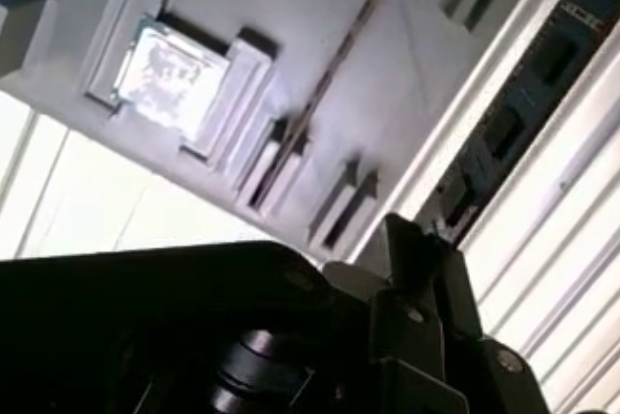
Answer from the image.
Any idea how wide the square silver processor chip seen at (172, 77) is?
3.6 cm
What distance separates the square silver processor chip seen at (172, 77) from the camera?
29.9 cm
